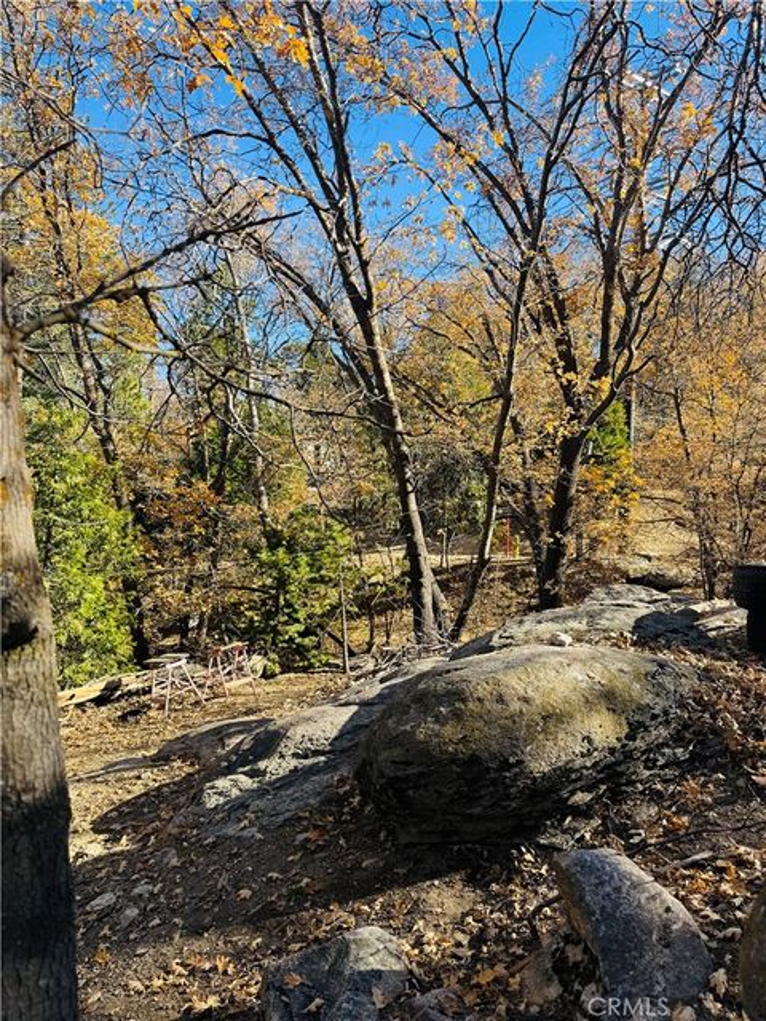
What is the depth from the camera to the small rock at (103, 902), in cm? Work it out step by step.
Edge pixels: (86, 909), (116, 897)
Actual size across the line of sight ≈ 20.4 cm
Size in the image = sqrt((116 - 86)^2 + (909 - 897)^2) = 32 px
Focal length ≈ 700 px
Depth = focal length * actual size / size in the image = 700 * 20.4 / 32 = 446.2 cm
